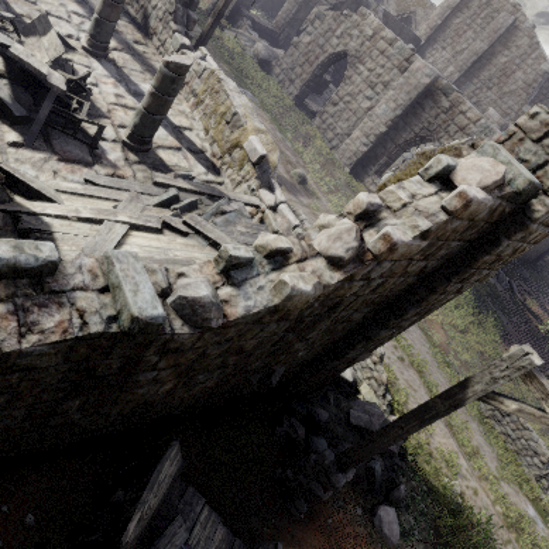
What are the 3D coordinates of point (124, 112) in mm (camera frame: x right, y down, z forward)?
(-3560, -3866, 10252)

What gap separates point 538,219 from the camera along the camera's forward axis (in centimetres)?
647

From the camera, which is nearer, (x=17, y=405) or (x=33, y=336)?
(x=33, y=336)

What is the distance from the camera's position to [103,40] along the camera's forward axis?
35.5 ft

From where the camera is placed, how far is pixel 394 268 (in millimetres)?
6195

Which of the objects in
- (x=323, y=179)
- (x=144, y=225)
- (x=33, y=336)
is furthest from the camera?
(x=323, y=179)

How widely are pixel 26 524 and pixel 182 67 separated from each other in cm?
766

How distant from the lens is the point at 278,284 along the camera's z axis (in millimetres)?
5085

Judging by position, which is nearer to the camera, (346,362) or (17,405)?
(17,405)

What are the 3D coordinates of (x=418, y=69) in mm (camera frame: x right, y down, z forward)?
(6361, -9184, 19997)

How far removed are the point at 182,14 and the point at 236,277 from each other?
37.1 ft

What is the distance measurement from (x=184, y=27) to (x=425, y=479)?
13818 millimetres

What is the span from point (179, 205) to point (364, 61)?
17795mm

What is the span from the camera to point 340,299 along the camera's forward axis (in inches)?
246

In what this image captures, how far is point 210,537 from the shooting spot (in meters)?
6.17

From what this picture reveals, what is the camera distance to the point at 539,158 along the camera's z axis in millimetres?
6396

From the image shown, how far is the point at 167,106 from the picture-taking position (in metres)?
8.97

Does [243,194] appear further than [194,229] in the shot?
Yes

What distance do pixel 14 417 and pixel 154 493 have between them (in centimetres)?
192

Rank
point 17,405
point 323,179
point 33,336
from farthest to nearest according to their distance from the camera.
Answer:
point 323,179 > point 17,405 > point 33,336

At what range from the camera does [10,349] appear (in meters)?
3.38

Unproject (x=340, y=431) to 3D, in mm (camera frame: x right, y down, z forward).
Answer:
(1371, 3286, 9953)

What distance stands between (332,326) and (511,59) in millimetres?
38145
